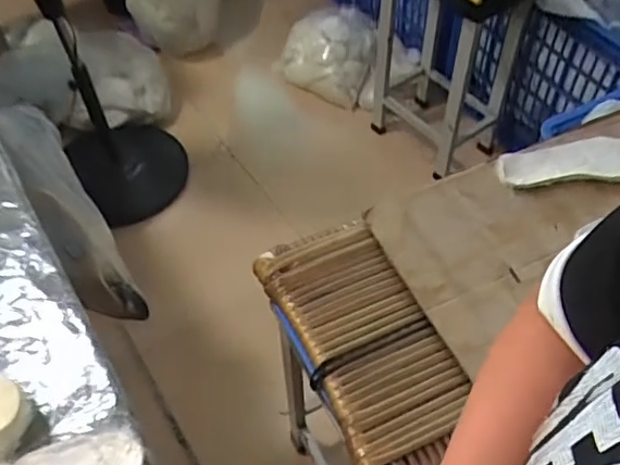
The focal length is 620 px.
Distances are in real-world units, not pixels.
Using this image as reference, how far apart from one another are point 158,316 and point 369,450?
121.7 cm

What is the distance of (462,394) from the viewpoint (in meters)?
0.76

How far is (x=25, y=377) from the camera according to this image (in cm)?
58.7

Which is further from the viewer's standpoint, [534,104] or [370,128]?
[370,128]

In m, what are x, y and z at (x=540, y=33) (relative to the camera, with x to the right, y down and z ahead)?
(0.573, -0.497, 1.522)

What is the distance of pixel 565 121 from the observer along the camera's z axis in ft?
3.46

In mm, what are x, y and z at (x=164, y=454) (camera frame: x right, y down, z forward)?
(-295, 454, 1268)

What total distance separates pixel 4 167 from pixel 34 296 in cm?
19.4

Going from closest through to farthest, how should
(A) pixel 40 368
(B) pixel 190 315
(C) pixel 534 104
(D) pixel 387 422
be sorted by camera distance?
(A) pixel 40 368 < (D) pixel 387 422 < (C) pixel 534 104 < (B) pixel 190 315

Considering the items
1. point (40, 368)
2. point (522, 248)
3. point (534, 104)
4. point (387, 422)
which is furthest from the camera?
point (534, 104)

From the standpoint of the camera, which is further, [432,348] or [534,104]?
[534,104]

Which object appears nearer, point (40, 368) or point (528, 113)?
point (40, 368)

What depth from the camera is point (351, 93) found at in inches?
73.48

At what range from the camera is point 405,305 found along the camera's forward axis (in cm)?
85.4

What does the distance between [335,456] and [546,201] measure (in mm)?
724

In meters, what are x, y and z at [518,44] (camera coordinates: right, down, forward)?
(0.545, -0.493, 1.600)

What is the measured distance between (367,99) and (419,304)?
112.1 centimetres

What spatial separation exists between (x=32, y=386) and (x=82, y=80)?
106.6 cm

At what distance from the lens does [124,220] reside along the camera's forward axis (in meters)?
1.89

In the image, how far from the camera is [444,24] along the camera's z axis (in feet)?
5.47

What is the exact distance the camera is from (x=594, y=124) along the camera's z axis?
40.85 inches

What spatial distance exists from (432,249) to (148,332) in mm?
1121

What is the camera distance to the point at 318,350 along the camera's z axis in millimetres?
819
